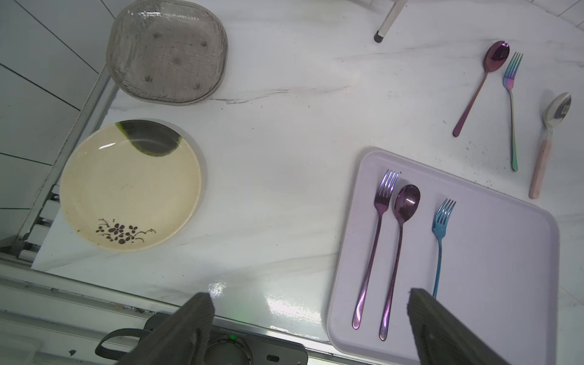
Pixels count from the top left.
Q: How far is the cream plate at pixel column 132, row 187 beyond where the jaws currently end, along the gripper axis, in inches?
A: 6.5
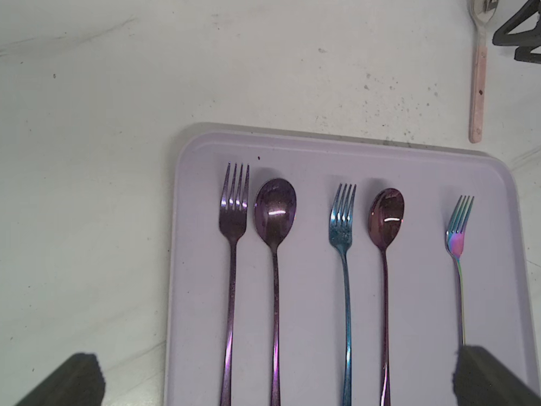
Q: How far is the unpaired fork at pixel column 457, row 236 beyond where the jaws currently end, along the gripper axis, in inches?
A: 9.7
